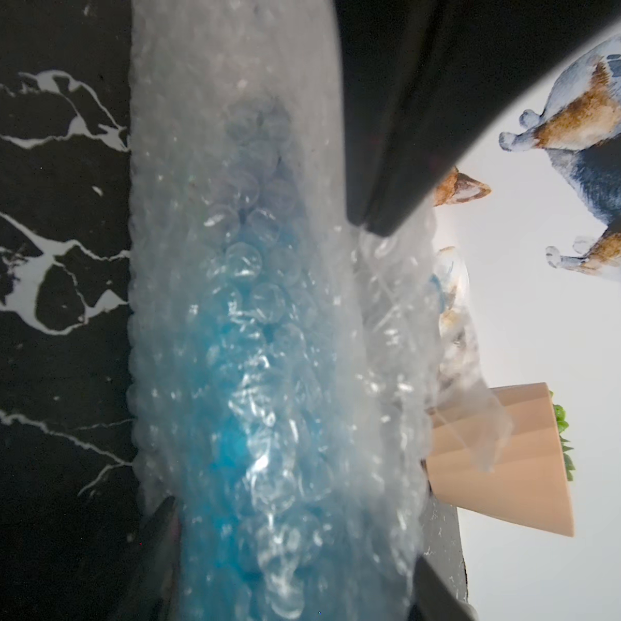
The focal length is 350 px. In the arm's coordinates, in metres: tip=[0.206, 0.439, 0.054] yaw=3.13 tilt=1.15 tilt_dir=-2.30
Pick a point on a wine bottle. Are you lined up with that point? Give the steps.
Wine bottle: at (242, 457)
Going straight down, the gripper lands at: (178, 497)
Offset right in the image ≈ -0.023 m (as if seen from straight overhead; perspective puts the point's pixel right of the landing spot)
Offset up in the image ≈ 0.015 m
Image right, in the arm's axes = (cos(yaw), sin(yaw)) = (cos(3.13), sin(3.13)) = (-1.000, 0.012)
Image up, in the arm's axes = (-sin(yaw), cos(yaw)) = (-0.012, -1.000)
Move = offset right × image right + offset up × image up = -0.023 × (-1.000, 0.012) + 0.015 × (-0.012, -1.000) = (0.023, -0.015) m
Goal = tip + move = (0.206, 0.439) + (0.023, -0.015) = (0.229, 0.424) m
Distance to move = √(0.023² + (-0.015)²) = 0.027 m
Lined up (within 0.02 m)? 0.027 ≥ 0.02, so no
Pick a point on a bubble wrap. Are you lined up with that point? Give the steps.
Bubble wrap: at (276, 349)
Going straight down, the gripper lands at: (178, 497)
Offset right in the image ≈ -0.018 m (as if seen from straight overhead; perspective puts the point's pixel right of the landing spot)
Offset up in the image ≈ 0.038 m
Image right, in the arm's axes = (cos(yaw), sin(yaw)) = (cos(3.13), sin(3.13)) = (-1.000, 0.012)
Image up, in the arm's axes = (-sin(yaw), cos(yaw)) = (-0.012, -1.000)
Move = offset right × image right + offset up × image up = -0.018 × (-1.000, 0.012) + 0.038 × (-0.012, -1.000) = (0.018, -0.038) m
Goal = tip + move = (0.206, 0.439) + (0.018, -0.038) = (0.224, 0.401) m
Distance to move = √(0.018² + (-0.038)²) = 0.042 m
Lined up (within 0.02 m)? 0.042 ≥ 0.02, so no
